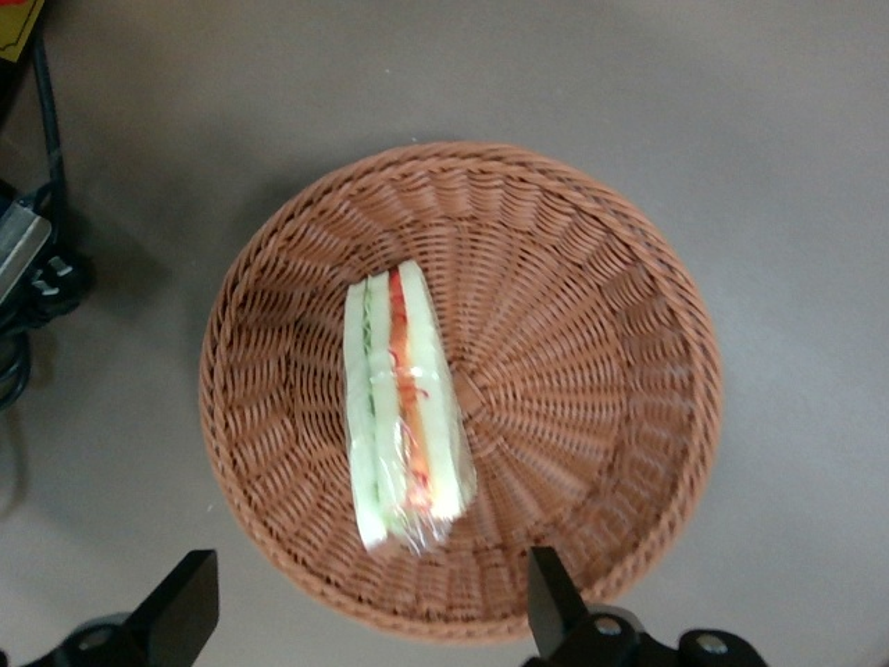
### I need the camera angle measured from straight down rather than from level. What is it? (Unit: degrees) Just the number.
10

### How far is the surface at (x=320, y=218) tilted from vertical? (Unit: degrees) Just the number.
26

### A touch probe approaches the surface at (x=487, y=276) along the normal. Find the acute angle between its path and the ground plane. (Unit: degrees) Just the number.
86

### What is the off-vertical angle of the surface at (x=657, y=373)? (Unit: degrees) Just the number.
29

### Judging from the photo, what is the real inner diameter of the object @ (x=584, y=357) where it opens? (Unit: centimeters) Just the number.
27

